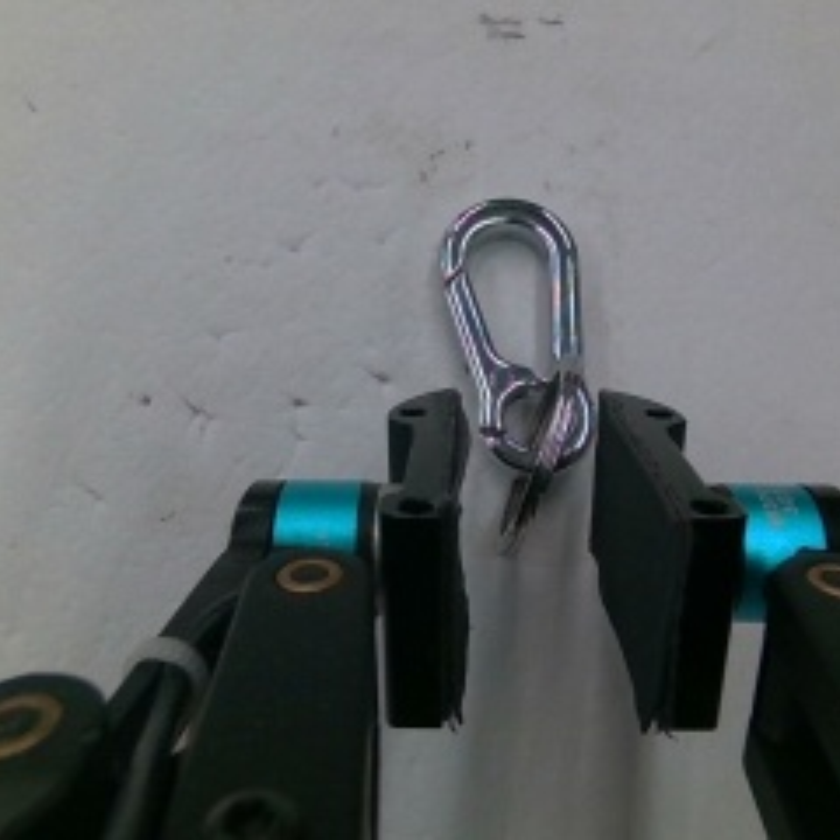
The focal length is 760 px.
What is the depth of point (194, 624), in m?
0.07
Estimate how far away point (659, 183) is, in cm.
13.9
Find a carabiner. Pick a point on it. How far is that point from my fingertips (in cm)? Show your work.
Where the fingertips would meet: pixel (520, 470), depth: about 11.4 cm
Carabiner: pixel (509, 218), depth: about 13.5 cm
Forward = object depth - fingertip depth = 13.5 - 11.4 = 2.1 cm
Right of the fingertips: about 0.0 cm
Down from the fingertips: about -4.3 cm
Total distance = sqrt(forward^2 + right^2 + down^2) = sqrt(2.1^2 + 0.0^2 + (-4.3)^2) = 4.8 cm
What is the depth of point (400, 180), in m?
0.14
